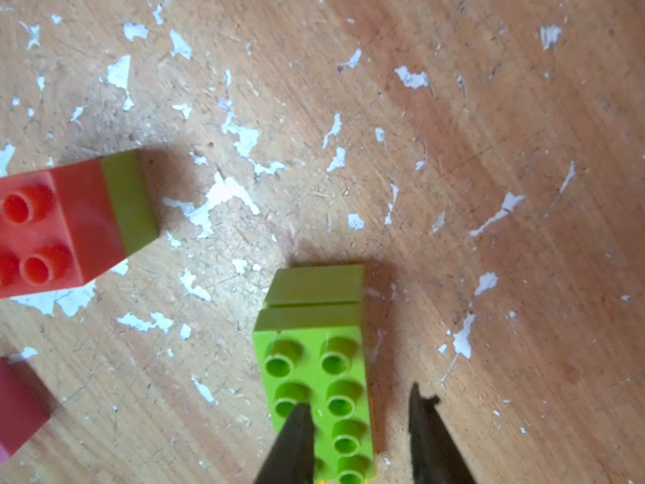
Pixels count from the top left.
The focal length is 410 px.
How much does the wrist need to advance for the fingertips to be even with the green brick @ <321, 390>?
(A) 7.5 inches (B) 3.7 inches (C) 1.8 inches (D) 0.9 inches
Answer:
(D)
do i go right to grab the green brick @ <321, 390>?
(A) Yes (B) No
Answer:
(B)
